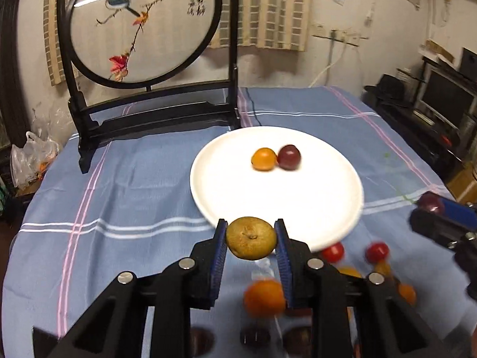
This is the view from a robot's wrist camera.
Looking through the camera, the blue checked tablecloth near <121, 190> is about 11.2 inches away.
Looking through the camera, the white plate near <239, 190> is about 11.8 inches away.
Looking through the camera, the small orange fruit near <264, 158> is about 12.4 inches away.
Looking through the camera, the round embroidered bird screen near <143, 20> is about 9.6 inches away.
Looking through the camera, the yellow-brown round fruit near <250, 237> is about 4.0 inches away.
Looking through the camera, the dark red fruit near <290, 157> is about 12.4 inches away.
